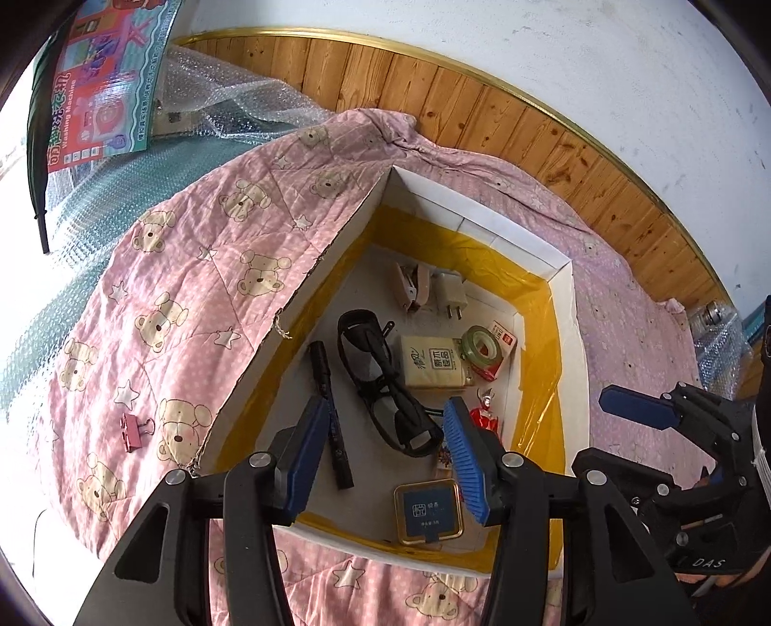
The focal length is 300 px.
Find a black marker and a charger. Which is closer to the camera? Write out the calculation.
Black marker: pixel (343, 479), depth ~ 21.7 cm
Charger: pixel (451, 294), depth ~ 33.5 cm
Comparison: 21.7 < 33.5
Closer to the camera: black marker
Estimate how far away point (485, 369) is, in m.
0.294
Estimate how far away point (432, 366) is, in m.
0.272
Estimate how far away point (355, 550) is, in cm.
10.4
